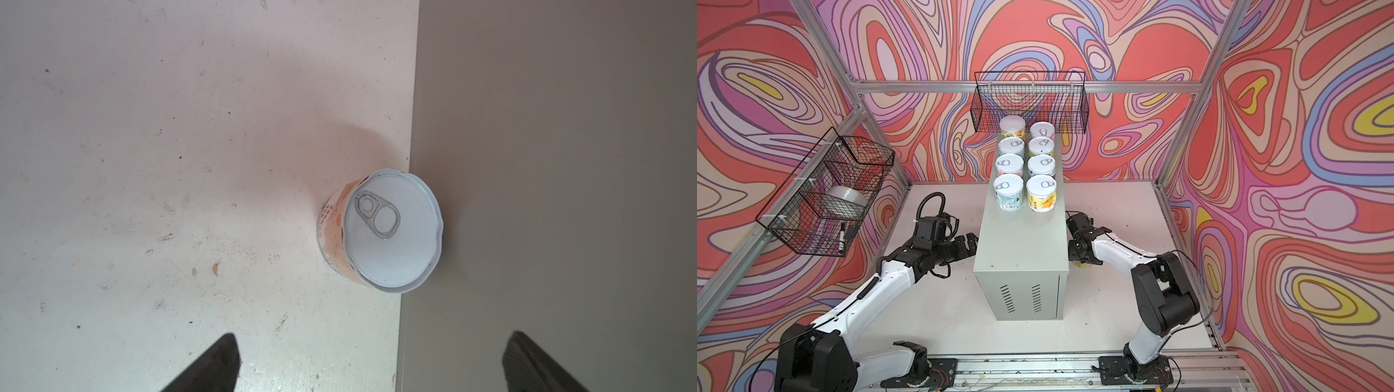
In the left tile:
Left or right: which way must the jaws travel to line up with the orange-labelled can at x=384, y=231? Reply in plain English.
Right.
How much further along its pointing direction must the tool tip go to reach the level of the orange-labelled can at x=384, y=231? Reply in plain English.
3.5in more.
